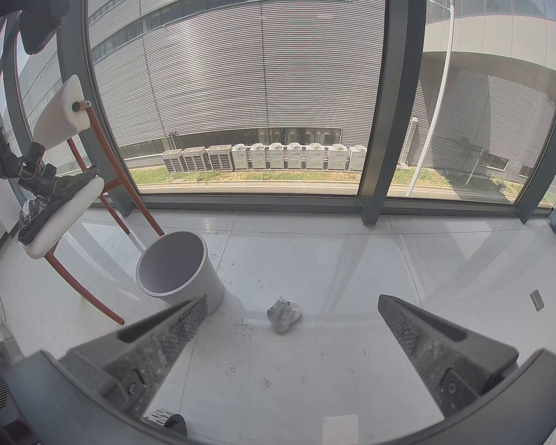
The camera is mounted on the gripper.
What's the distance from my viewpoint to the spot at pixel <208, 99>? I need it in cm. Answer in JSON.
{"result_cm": 65.8}
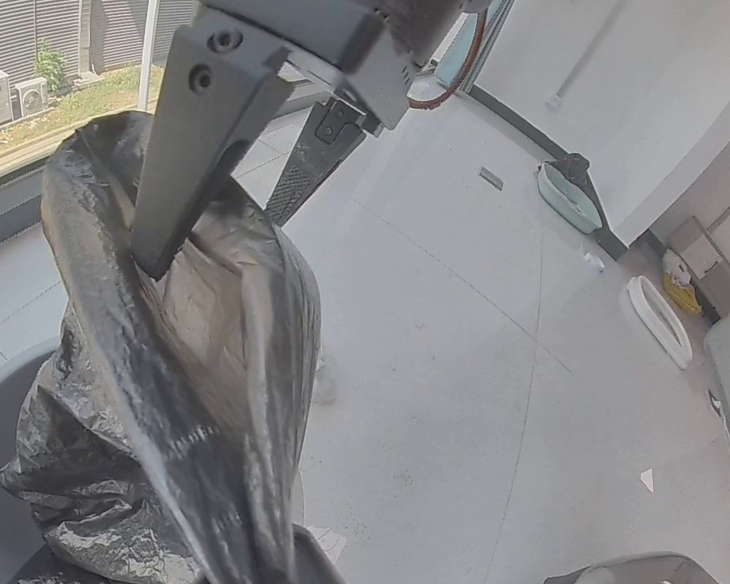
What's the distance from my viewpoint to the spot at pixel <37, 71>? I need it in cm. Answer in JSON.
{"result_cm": 43.8}
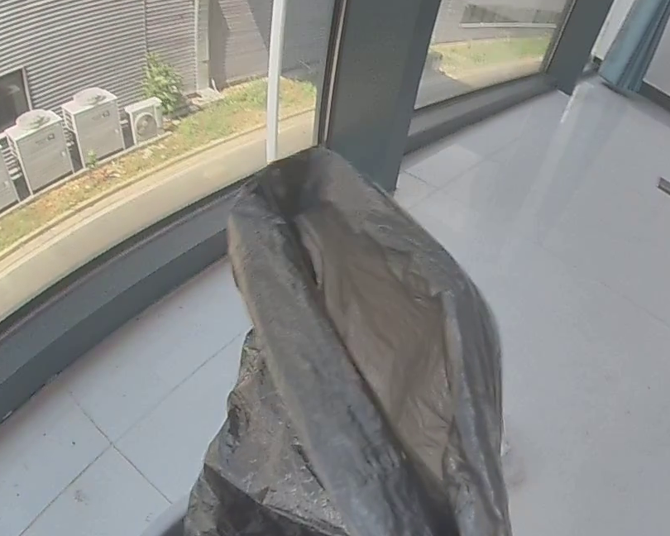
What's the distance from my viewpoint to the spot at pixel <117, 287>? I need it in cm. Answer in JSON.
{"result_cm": 60.1}
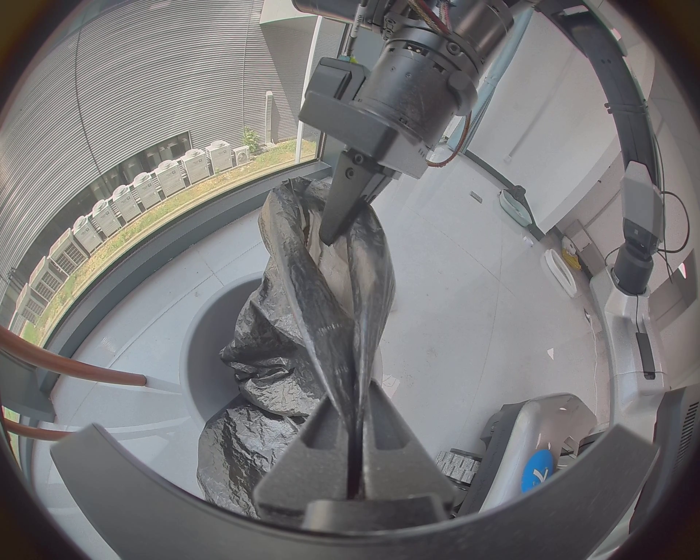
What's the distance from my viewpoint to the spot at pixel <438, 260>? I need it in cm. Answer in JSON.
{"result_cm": 70.0}
